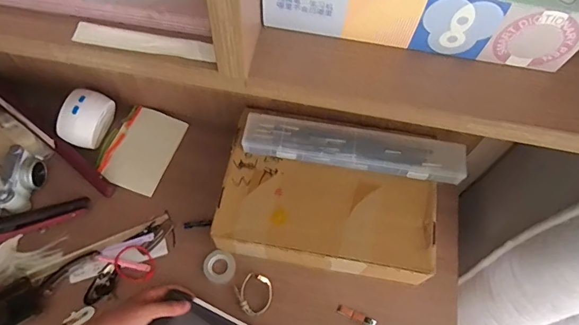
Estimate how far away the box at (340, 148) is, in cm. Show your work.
Opposite edges: (243, 130), (466, 165)
Actual size ≈ 34.5 cm
Size in pixels = sqrt((466 - 243)^2 + (165 - 130)^2) = 226 px
Focal length ≈ 420 px
Distance = focal length * actual size / size in pixels = 420 * 34.5 / 226 = 64.1 cm
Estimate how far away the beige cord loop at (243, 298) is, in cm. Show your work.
Opposite edges: (253, 272), (253, 316)
Actual size ≈ 6.6 cm
Size in pixels = 316 - 272 = 44 px
Distance = focal length * actual size / size in pixels = 420 * 6.6 / 44 = 63.0 cm
